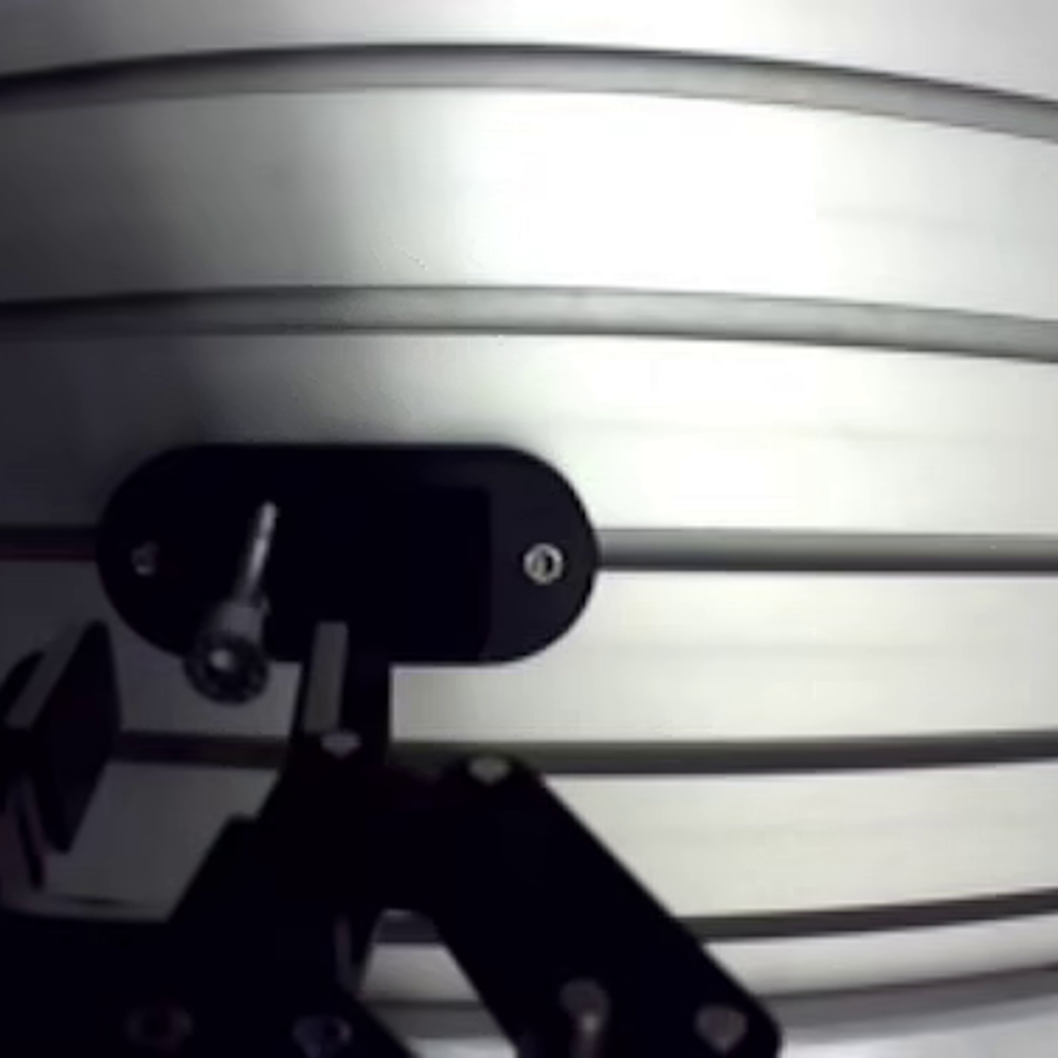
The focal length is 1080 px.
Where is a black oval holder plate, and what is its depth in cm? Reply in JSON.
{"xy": [415, 530], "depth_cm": 21.7}
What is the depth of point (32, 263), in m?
0.213
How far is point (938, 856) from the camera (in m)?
0.245
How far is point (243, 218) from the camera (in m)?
0.209
